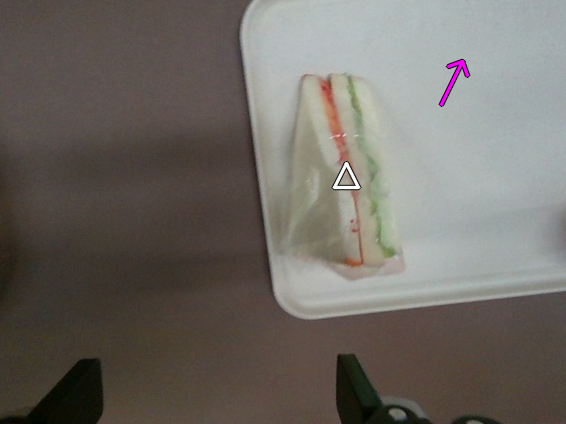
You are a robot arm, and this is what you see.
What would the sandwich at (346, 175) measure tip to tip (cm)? 16.9
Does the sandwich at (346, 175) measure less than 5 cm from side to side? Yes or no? No
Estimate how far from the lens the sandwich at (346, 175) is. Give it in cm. 29.9
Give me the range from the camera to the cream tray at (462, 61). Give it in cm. 30.3
